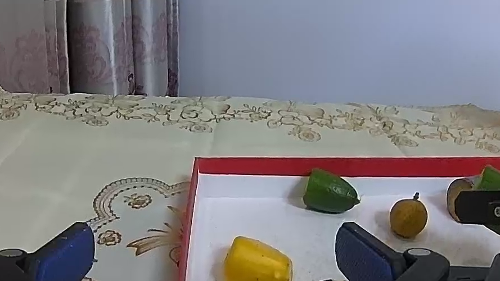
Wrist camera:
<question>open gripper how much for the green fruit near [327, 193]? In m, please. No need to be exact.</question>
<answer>0.03 m</answer>
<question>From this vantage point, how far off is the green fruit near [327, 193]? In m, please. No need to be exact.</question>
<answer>0.31 m</answer>
